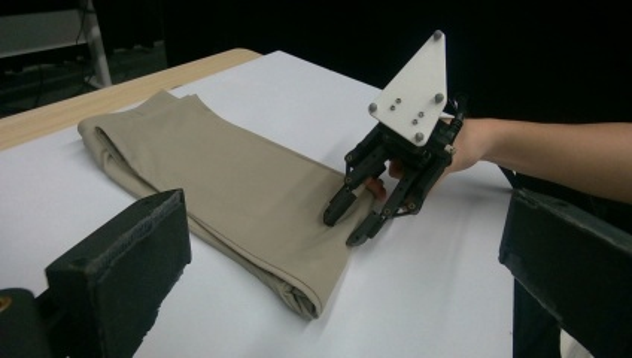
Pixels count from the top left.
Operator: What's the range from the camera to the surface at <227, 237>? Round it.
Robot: roughly 11in
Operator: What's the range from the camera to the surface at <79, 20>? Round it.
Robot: roughly 59in
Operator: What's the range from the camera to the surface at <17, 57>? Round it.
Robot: roughly 67in
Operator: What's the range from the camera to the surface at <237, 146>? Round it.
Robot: roughly 16in
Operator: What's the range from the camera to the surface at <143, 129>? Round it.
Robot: roughly 15in
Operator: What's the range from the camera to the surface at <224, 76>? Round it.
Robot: roughly 22in
